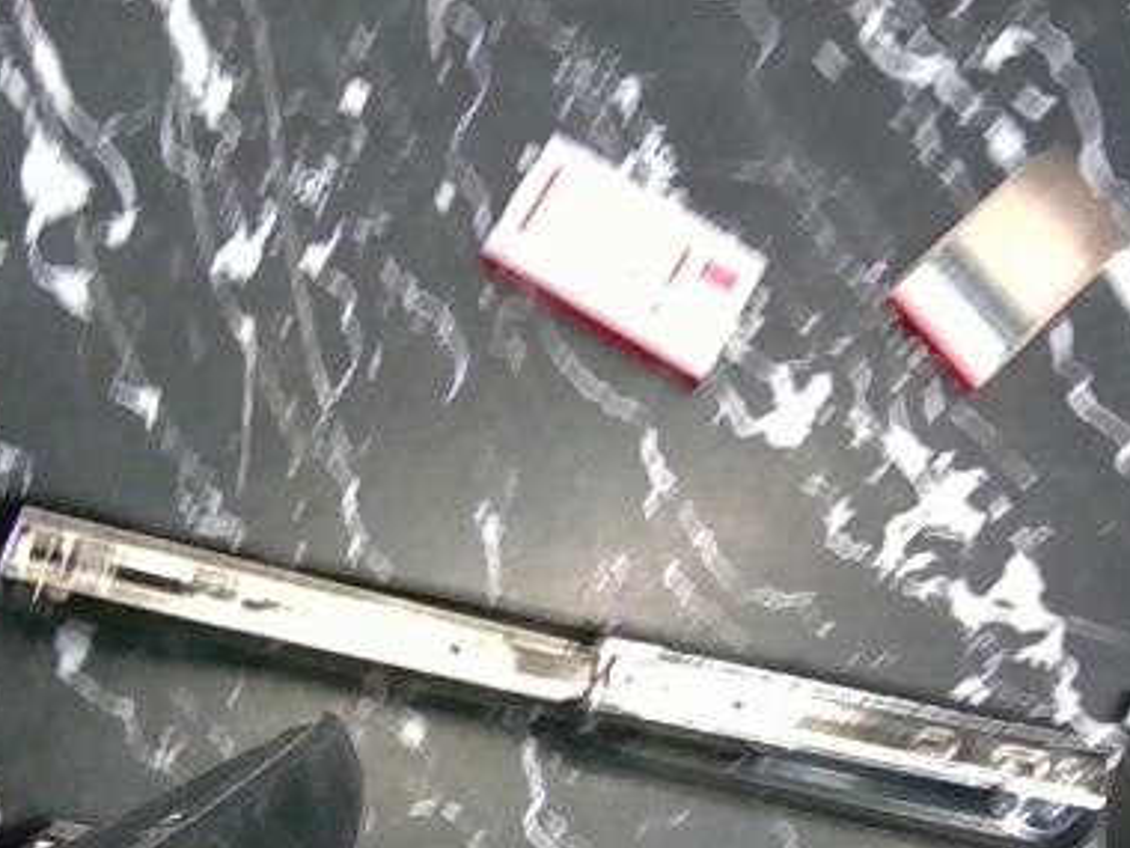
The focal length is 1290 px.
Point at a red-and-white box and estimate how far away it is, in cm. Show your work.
Pixel: (602, 242)
Edge pixels: (514, 191), (737, 324)
Apparent span = √((737 − 514)² + (324 − 191)²) = 260 px
Real span ≈ 6.9 cm
Distance from the camera = focal length × real span / apparent span = 1290 × 6.9 / 260 = 34.2 cm
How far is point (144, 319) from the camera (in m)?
0.322
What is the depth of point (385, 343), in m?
0.338
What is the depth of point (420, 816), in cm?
31.7
